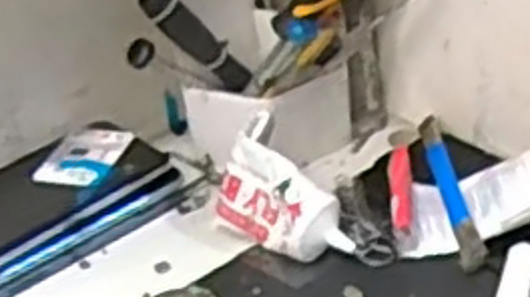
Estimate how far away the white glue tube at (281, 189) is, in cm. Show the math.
Edge pixels: (253, 121), (354, 249)
Actual size ~ 8.8 cm
Apparent size = sqrt((354 - 253)**2 + (249 - 121)**2) = 163 px
Focal length ~ 1160 px
Depth = focal length * actual size / apparent size = 1160 * 8.8 / 163 = 62.6 cm
